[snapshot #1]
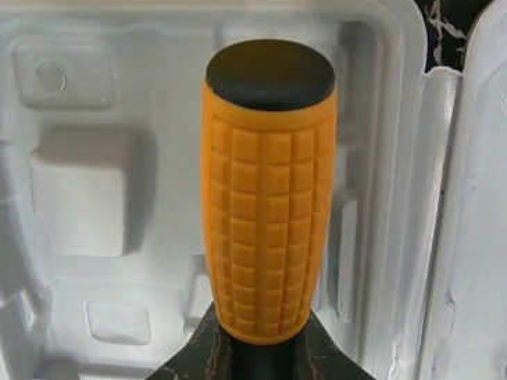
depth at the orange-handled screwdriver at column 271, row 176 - 8.0 centimeters
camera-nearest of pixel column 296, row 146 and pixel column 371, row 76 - pixel column 296, row 146
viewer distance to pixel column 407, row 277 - 13.5 centimeters
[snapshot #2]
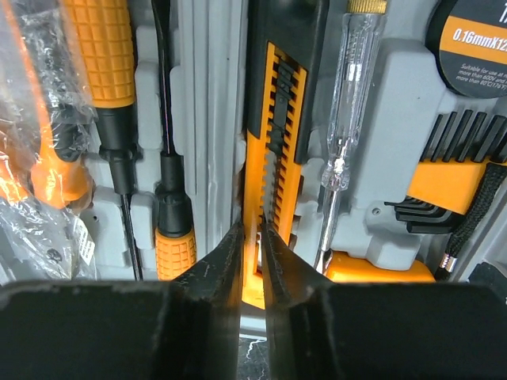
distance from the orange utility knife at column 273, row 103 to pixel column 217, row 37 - 3.2 centimeters
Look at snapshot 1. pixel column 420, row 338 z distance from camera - 14.2 centimeters
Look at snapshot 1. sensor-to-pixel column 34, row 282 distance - 16.9 centimeters
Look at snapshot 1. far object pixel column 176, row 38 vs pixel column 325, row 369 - pixel column 176, row 38
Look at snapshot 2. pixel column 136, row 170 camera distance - 14.9 centimeters
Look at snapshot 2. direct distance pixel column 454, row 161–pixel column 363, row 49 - 6.9 centimeters
